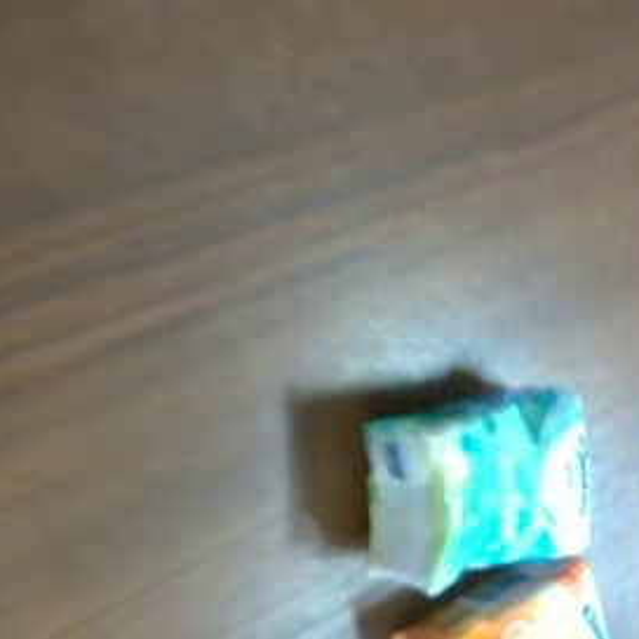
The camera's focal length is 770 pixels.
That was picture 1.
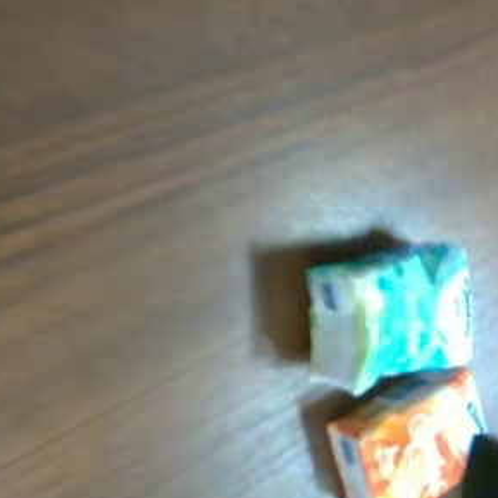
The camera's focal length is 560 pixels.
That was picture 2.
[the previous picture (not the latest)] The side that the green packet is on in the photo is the right.
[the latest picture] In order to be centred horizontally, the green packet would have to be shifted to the left.
